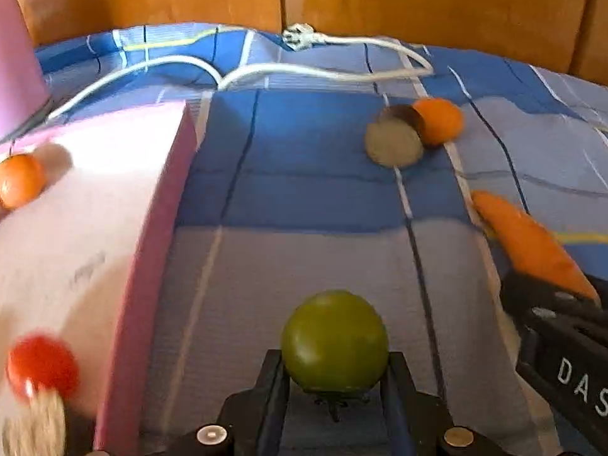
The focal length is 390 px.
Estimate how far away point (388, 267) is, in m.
0.17
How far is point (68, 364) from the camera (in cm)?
10.8
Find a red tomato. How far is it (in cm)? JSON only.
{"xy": [40, 362], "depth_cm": 10.0}
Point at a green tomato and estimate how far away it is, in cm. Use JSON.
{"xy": [334, 342], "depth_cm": 10.3}
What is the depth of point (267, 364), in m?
0.11
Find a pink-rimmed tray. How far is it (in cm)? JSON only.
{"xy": [72, 266], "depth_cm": 16.0}
